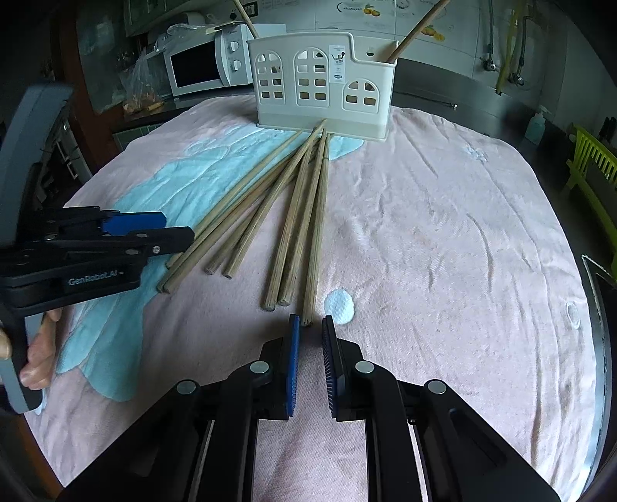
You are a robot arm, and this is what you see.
**Question:** Looking at this photo, what's the depth of the chopsticks at <292, 216>?
**Answer:** 17.6 centimeters.

**Question:** Which object has the greater depth, the point at <144, 162> or the point at <222, 375>?
**Answer:** The point at <144, 162>.

**Question:** Estimate the camera's range to the point at <278, 105>.
**Answer:** 27.5 centimeters.

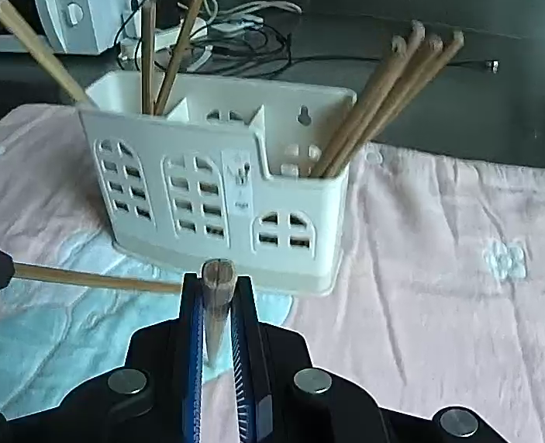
**Question:** Looking at this photo, what's the depth of the point at <274, 140>?
**Answer:** 34.5 centimeters.

**Question:** Which object has the greater depth, the point at <72, 39> or the point at <392, 389>?
**Answer:** The point at <72, 39>.

**Question:** Estimate the camera's range to the point at <248, 343>.
**Answer:** 9.6 centimeters.

